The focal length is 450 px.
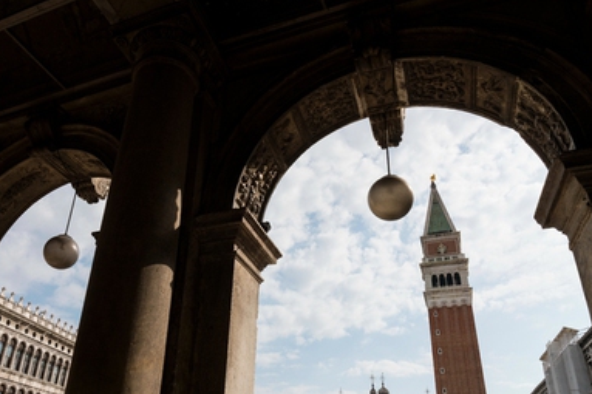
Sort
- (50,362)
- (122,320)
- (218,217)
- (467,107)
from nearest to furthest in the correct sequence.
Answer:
(122,320)
(218,217)
(467,107)
(50,362)

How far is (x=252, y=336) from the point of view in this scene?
10.4 feet

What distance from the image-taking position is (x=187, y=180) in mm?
3431

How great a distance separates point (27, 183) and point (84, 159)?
971 mm

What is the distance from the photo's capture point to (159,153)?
3.02m

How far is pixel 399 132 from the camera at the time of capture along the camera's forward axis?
4.18 m

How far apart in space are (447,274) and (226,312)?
2397 inches

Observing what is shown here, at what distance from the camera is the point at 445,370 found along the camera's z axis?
176 ft

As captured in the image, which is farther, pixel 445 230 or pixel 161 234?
pixel 445 230

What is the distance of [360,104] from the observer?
407 cm

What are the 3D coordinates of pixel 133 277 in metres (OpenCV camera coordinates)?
(-0.97, 0.48, 2.53)

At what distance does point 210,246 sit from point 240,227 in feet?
0.89

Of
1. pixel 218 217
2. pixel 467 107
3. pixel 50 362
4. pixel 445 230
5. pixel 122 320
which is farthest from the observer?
pixel 445 230

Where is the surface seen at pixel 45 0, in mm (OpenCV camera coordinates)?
(-2117, -1619, 3830)

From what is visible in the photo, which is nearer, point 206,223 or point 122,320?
point 122,320

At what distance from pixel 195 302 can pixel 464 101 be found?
277 cm

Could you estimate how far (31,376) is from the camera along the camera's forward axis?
35367 mm

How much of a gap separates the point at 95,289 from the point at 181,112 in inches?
57.6

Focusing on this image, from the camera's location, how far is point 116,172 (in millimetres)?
2997

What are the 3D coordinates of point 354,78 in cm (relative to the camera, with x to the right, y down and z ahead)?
(44, -92, 384)

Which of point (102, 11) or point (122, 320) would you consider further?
point (102, 11)

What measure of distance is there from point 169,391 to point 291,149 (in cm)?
241

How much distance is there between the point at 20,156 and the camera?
182 inches
